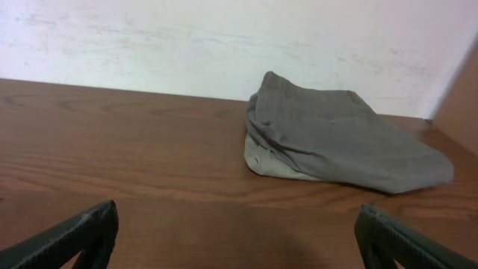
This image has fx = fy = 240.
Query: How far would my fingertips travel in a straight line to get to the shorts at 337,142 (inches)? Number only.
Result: 14.7
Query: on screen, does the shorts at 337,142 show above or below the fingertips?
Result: above
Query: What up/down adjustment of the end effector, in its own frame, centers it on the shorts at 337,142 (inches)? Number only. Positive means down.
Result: 4.7
